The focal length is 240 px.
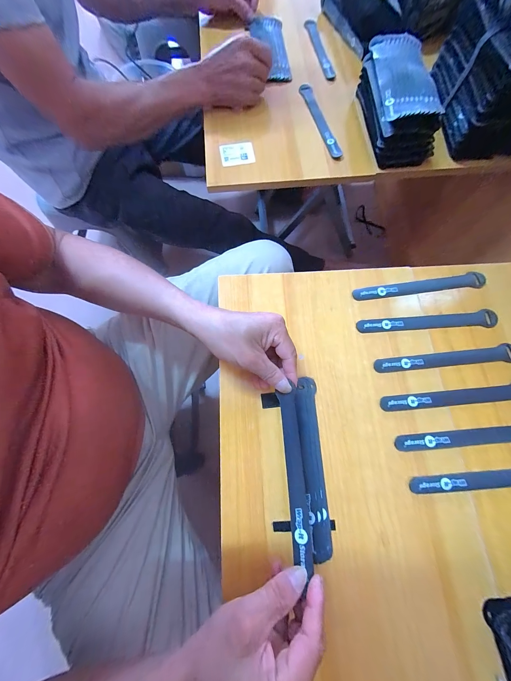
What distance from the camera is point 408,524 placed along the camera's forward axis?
27.8cm

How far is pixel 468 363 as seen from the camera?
0.329 metres

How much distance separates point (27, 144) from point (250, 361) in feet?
1.966

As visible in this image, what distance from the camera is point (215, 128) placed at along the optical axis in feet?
1.619

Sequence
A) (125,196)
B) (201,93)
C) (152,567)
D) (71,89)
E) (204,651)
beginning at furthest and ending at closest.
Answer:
(125,196) > (201,93) > (71,89) > (152,567) > (204,651)

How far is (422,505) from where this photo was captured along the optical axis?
0.932ft

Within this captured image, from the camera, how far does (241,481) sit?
0.292 m

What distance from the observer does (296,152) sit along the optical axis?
0.524 m

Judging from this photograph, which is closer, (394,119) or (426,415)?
(426,415)

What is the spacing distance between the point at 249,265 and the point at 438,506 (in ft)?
1.358

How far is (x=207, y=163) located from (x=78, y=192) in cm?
30.0

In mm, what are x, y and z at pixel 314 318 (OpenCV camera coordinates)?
(86, -32, 351)

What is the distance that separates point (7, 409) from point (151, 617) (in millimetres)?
313

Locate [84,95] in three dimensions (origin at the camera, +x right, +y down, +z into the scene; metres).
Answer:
(-0.276, -0.394, 0.385)

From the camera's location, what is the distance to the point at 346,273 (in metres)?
0.369

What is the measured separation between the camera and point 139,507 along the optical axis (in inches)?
14.31

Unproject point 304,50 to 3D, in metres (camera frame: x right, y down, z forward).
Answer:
(0.109, -0.646, 0.532)

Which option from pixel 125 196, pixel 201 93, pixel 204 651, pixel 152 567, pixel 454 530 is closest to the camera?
pixel 204 651

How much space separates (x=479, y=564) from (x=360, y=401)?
8.06 inches

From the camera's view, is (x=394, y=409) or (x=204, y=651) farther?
(x=394, y=409)

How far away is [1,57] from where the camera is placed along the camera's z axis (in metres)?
0.336

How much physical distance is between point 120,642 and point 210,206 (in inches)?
33.65
